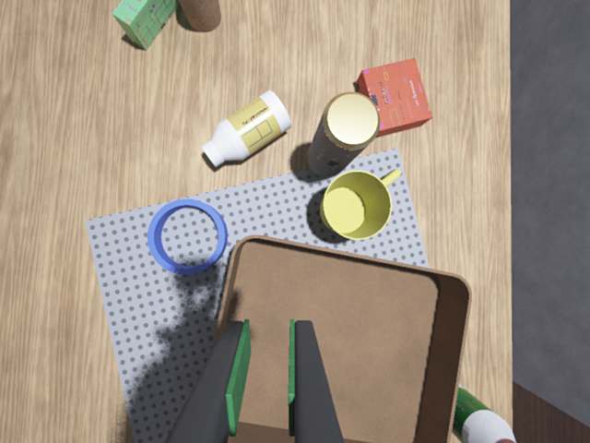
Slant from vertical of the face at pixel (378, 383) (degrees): 90
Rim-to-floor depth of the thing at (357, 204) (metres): 0.068
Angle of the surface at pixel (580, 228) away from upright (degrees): 0
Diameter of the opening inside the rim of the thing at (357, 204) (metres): 0.073
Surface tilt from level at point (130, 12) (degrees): 1
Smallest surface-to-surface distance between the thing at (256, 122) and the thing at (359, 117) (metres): 0.032
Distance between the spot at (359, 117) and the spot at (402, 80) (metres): 0.165
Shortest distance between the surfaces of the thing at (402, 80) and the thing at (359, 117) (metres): 0.042
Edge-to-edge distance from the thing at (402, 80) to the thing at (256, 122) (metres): 0.106
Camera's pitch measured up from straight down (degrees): 5
